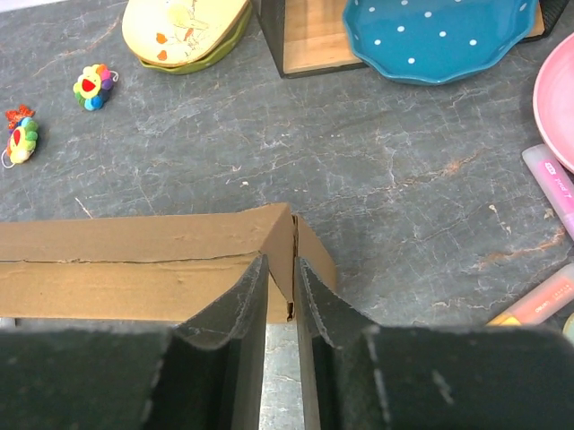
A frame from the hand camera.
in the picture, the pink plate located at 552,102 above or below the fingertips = above
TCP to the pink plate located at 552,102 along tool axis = 0.22 meters
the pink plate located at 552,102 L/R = right
